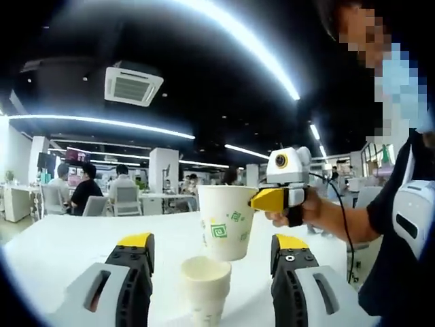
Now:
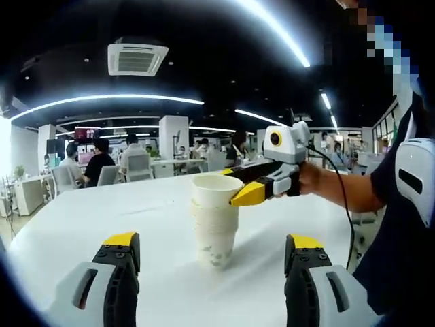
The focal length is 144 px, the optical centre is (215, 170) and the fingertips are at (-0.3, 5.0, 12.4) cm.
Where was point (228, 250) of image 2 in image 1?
[218, 311]
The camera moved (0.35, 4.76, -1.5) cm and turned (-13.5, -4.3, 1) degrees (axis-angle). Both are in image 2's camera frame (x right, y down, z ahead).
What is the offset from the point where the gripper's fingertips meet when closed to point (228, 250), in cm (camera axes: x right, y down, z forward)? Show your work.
Match in image 1: (218, 311)
Lens distortion: too large to triangulate
Estimated depth ≈ 19.9 cm
Right of the camera ≈ 2.0 cm
Down from the camera ≈ 12.3 cm
Offset = (right, down, depth) - fingertips = (2.0, 12.3, 19.9) - (-0.3, 5.0, 12.4) = (2.3, 7.3, 7.5) cm
Is that point where the fingertips would close? no
